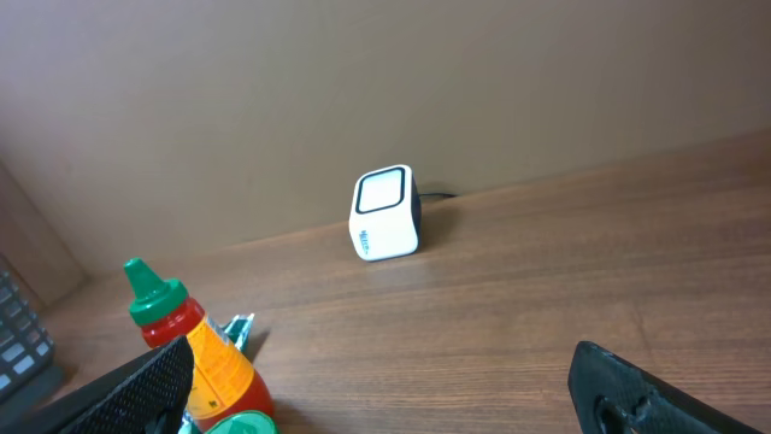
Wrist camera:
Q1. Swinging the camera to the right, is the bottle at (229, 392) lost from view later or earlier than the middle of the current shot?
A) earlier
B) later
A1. A) earlier

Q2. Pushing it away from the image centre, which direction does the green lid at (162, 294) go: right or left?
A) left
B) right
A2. A) left

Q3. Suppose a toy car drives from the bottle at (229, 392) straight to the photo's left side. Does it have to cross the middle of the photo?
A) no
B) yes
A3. A) no

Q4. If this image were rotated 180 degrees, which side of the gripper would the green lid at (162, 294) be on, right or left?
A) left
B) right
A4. B) right

